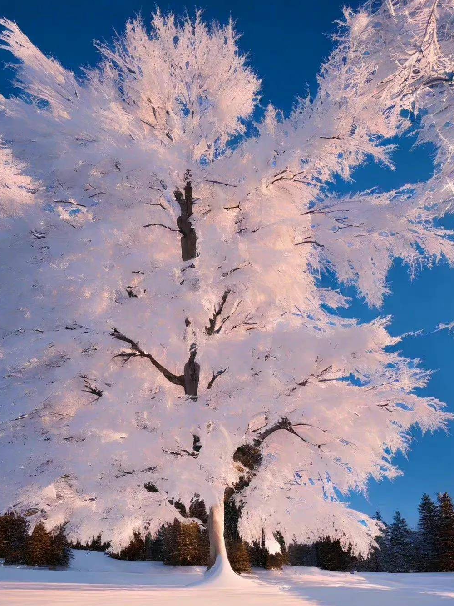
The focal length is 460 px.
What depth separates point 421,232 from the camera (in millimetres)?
8510

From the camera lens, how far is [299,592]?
633cm

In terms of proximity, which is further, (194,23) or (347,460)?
(194,23)

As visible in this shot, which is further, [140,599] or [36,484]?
[36,484]

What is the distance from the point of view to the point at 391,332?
8.39 meters

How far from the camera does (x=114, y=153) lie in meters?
7.17

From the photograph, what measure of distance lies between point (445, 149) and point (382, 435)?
15.7ft

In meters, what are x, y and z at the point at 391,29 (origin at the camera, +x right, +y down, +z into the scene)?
(2.27, -3.78, 6.47)

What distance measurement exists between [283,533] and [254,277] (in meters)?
4.33

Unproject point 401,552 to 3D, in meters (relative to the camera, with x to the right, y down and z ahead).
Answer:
(11.81, 16.87, 31.03)

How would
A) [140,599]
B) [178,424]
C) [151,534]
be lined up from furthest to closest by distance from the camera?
1. [151,534]
2. [178,424]
3. [140,599]

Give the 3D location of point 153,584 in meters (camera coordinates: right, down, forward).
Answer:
(-1.40, 5.33, 8.72)

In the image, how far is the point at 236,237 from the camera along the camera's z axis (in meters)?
7.27

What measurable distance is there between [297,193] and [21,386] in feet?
20.1

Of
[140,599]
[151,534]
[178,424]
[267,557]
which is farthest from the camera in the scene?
[267,557]

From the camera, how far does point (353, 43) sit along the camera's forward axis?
6.98 m

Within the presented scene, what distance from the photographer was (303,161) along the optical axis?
27.8 ft

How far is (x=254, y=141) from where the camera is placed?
311 inches

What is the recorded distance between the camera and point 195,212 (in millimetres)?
8808

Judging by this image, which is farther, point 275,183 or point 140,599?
point 275,183

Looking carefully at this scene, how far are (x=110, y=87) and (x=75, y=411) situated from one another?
6.34 metres

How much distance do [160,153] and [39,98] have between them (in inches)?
125

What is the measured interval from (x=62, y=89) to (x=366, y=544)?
31.5 ft
